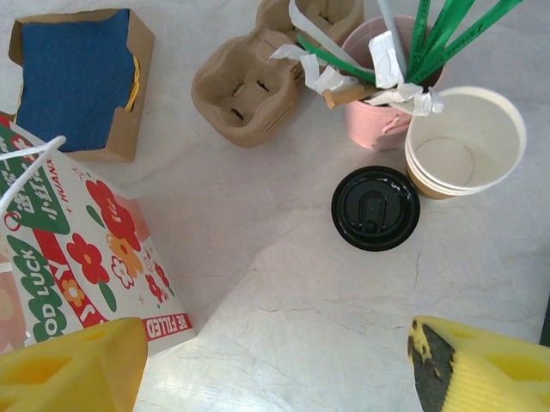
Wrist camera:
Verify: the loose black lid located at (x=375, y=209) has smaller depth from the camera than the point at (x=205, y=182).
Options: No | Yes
Yes
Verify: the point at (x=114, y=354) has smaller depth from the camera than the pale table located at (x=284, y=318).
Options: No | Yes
Yes
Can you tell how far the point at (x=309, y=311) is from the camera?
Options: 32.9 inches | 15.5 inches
15.5 inches
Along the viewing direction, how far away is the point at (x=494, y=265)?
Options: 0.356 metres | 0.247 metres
0.356 metres
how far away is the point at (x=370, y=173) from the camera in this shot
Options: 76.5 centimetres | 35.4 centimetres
35.4 centimetres
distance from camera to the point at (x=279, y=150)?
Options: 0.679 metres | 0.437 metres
0.437 metres
